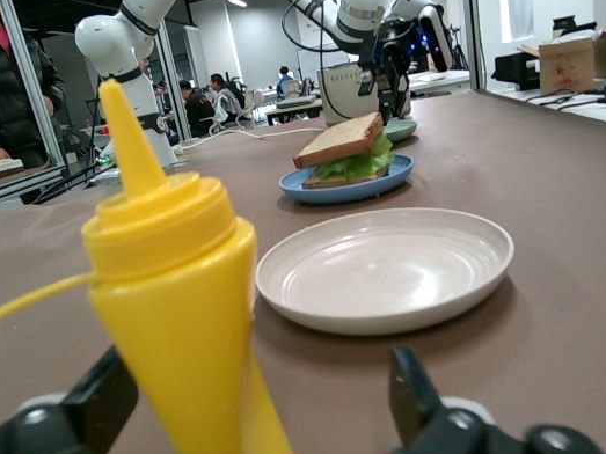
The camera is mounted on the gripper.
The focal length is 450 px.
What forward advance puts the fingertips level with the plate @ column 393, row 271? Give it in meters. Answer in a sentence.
Ignoring sideways offset, the plate @ column 393, row 271 is ahead of the fingertips along the gripper's pointing direction by 0.192 m.
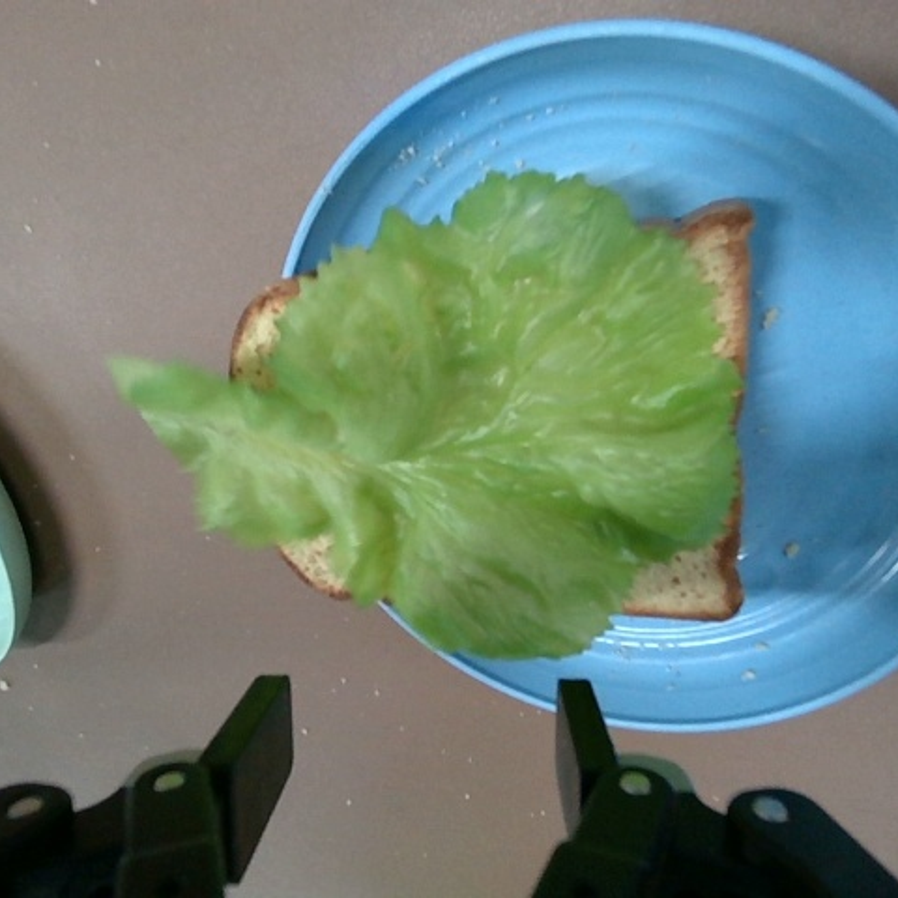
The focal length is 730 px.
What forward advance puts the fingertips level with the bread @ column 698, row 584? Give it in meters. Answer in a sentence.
Ignoring sideways offset, the bread @ column 698, row 584 is ahead of the fingertips along the gripper's pointing direction by 0.043 m.
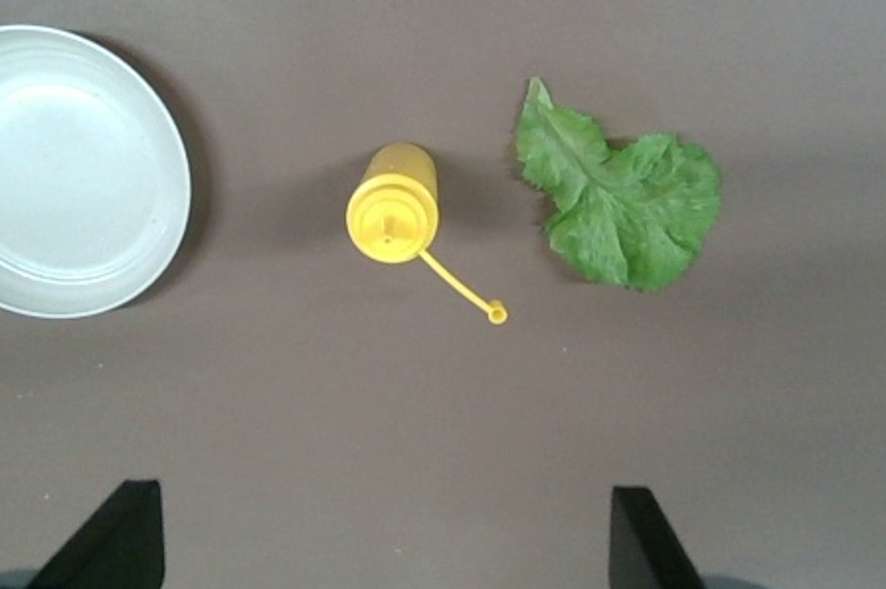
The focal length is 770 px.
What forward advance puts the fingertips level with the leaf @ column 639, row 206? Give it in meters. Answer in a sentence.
Ignoring sideways offset, the leaf @ column 639, row 206 is ahead of the fingertips along the gripper's pointing direction by 0.370 m.
